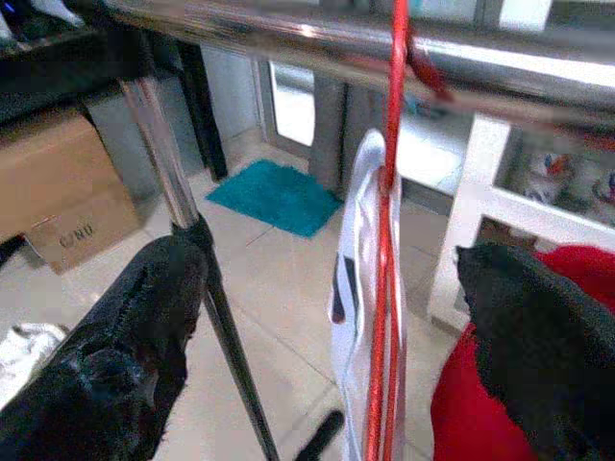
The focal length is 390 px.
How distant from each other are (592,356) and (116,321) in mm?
78

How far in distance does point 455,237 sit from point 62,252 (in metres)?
1.14

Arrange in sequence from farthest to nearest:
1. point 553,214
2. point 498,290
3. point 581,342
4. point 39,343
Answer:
point 39,343 → point 553,214 → point 498,290 → point 581,342

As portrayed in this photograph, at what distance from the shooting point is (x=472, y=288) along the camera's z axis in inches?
3.70

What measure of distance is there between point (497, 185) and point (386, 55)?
2.212 ft

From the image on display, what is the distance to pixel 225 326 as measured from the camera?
0.39m

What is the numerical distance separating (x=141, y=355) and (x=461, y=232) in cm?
77.7

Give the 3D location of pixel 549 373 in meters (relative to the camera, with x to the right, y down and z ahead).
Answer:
(0.044, 0.026, 0.069)

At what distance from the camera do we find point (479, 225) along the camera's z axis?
28.88 inches

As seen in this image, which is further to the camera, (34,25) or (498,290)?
(34,25)

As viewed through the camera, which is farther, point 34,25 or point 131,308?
point 34,25

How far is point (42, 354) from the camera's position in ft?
2.83

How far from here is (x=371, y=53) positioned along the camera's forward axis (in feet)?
0.33

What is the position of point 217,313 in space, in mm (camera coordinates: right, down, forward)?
(-86, 84, 371)

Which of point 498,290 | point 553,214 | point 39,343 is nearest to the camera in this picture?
point 498,290

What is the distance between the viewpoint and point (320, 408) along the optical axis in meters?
0.85

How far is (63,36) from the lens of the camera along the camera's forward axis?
3.141 feet

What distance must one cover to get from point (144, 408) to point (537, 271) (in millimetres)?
80

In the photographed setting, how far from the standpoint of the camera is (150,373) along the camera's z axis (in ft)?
0.21

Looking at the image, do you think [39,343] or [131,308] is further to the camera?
[39,343]

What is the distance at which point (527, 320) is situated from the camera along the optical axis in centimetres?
7.4

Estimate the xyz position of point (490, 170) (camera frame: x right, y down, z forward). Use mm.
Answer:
(318, -97, 661)

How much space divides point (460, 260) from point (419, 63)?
5.3cm
